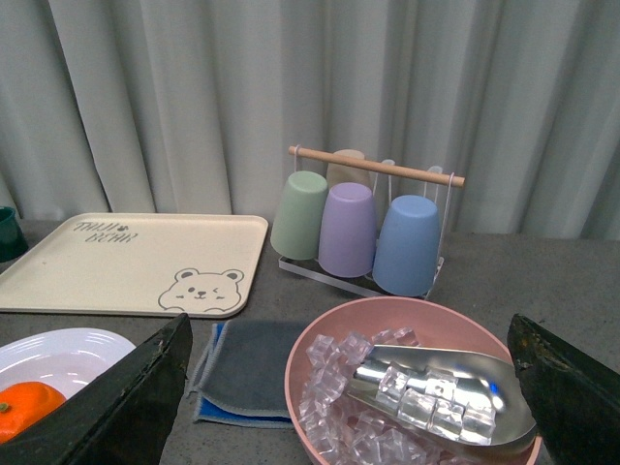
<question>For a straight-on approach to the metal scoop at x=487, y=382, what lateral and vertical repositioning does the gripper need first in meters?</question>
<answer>Right by 0.133 metres, down by 0.184 metres</answer>
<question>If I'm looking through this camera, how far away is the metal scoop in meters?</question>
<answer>0.306 metres</answer>
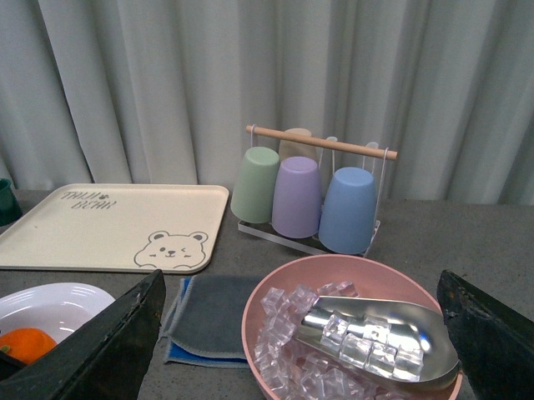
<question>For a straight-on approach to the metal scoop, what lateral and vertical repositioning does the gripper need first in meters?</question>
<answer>Right by 0.130 metres, down by 0.182 metres</answer>
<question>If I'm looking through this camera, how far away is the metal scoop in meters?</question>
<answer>0.308 metres</answer>
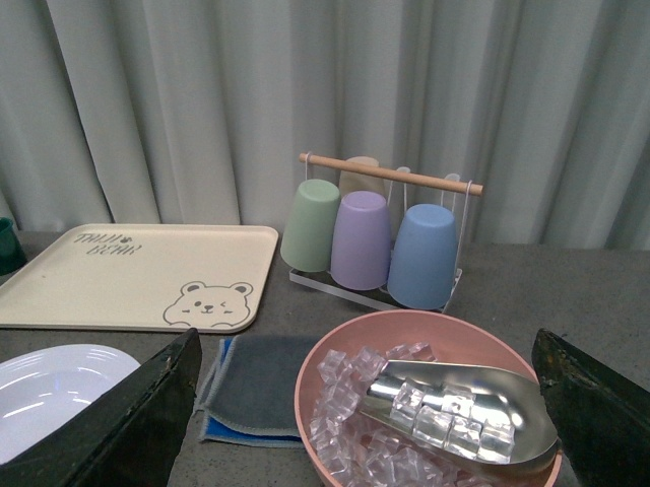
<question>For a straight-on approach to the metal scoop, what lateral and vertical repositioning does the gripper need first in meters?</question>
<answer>Right by 0.130 metres, down by 0.183 metres</answer>
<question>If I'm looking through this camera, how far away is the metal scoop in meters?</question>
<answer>0.309 metres</answer>
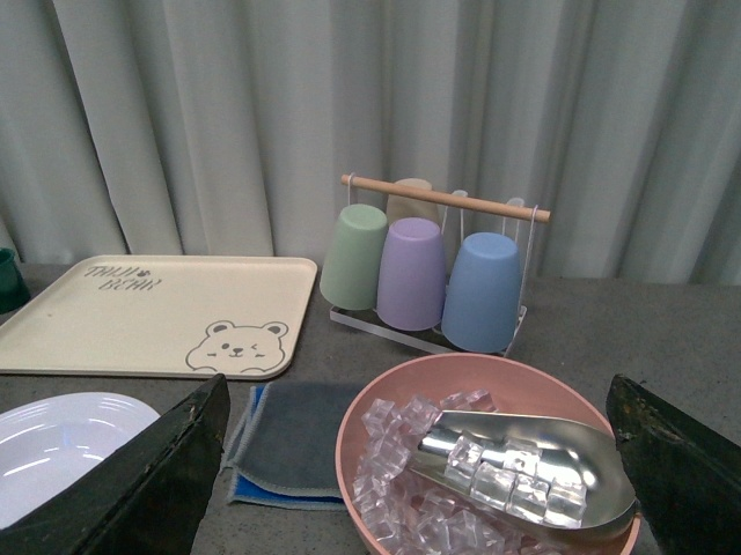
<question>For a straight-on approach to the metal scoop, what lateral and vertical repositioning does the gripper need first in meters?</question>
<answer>Right by 0.130 metres, down by 0.183 metres</answer>
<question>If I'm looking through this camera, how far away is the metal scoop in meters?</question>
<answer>0.309 metres</answer>
